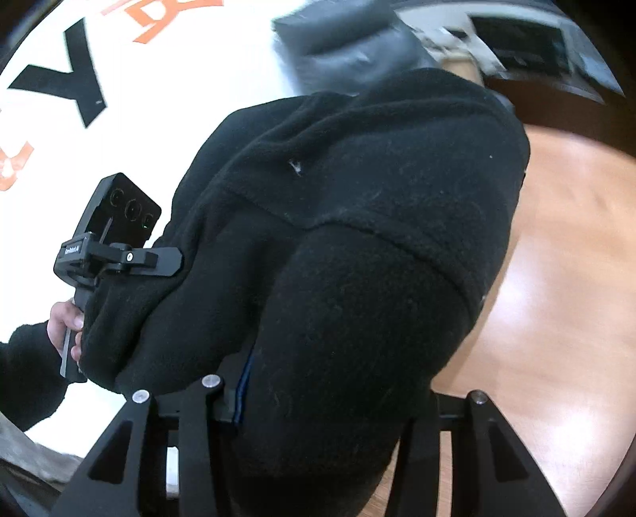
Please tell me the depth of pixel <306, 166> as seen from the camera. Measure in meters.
0.13 m

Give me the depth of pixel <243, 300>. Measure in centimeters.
11 cm

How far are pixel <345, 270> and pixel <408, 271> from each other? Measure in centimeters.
2 cm

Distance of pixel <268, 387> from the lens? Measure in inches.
3 in

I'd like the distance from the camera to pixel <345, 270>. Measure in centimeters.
9 cm

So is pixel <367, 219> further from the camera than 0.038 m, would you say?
Yes

